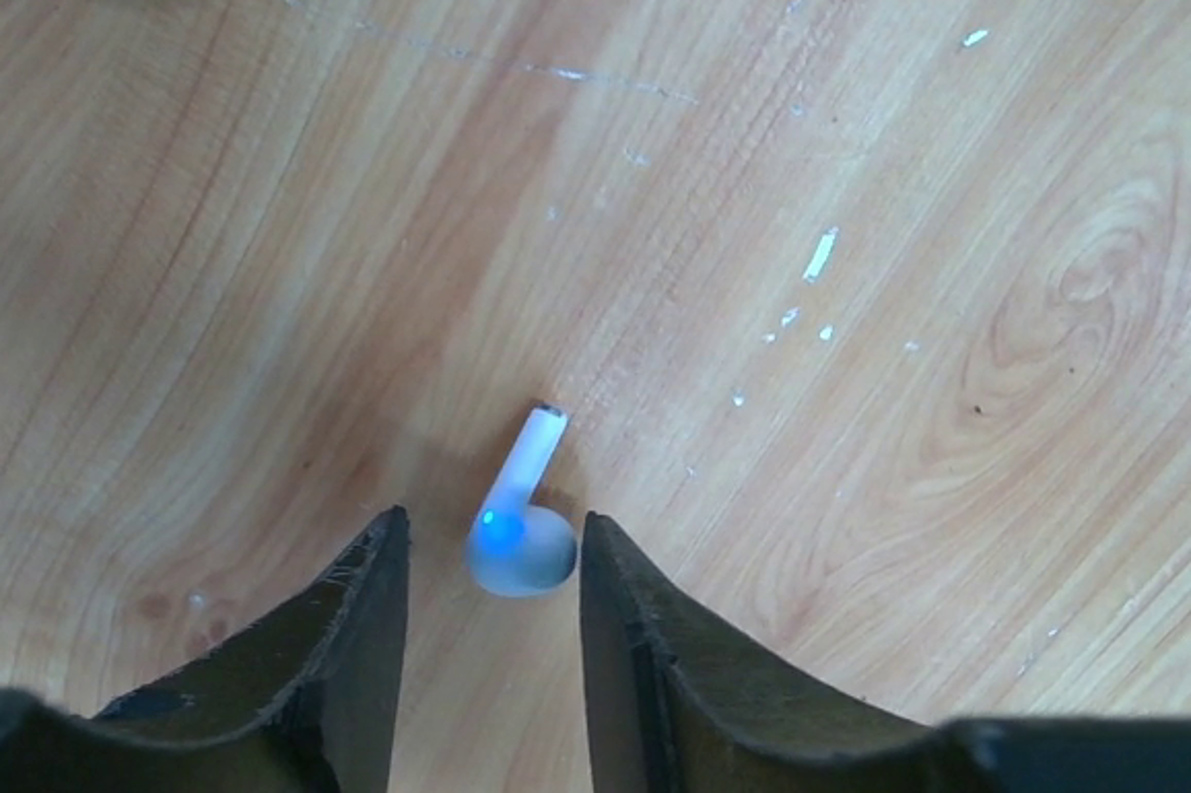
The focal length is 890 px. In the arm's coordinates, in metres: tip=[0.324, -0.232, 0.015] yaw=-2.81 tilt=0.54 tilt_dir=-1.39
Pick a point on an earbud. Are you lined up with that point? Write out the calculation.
Earbud: pixel (520, 536)
Spot straight below the gripper: (493, 530)
Offset right in the image ≈ 0.004 m
Offset up in the image ≈ 0.000 m
Image right, in the arm's axes = (cos(yaw), sin(yaw)) = (cos(-2.81), sin(-2.81)) = (-0.946, -0.326)
Image up, in the arm's axes = (-sin(yaw), cos(yaw)) = (0.326, -0.946)
Move = offset right · image right + offset up · image up = 0.004 · (-0.946, -0.326) + 0.000 · (0.326, -0.946) = (-0.004, -0.001) m
Goal = tip + move = (0.324, -0.232) + (-0.004, -0.001) = (0.320, -0.233) m
Distance to move = √((-0.004)² + (-0.001)²) = 0.004 m
Lined up (within 0.02 m)? 0.004 < 0.02, so yes
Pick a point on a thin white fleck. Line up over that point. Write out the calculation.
Thin white fleck: pixel (829, 237)
Spot straight below the gripper: (493, 530)
Offset right in the image ≈ 0.053 m
Offset up in the image ≈ 0.047 m
Image right, in the arm's axes = (cos(yaw), sin(yaw)) = (cos(-2.81), sin(-2.81)) = (-0.946, -0.326)
Image up, in the arm's axes = (-sin(yaw), cos(yaw)) = (0.326, -0.946)
Move = offset right · image right + offset up · image up = 0.053 · (-0.946, -0.326) + 0.047 · (0.326, -0.946) = (-0.035, -0.062) m
Goal = tip + move = (0.324, -0.232) + (-0.035, -0.062) = (0.289, -0.294) m
Distance to move = √((-0.035)² + (-0.062)²) = 0.071 m
Lined up before moving (within 0.02 m)? 0.071 ≥ 0.02, so no
